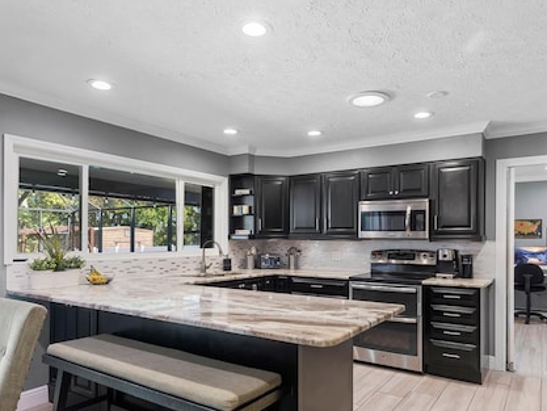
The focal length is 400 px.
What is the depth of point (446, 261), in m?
4.301
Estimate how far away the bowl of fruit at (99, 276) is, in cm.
334.0
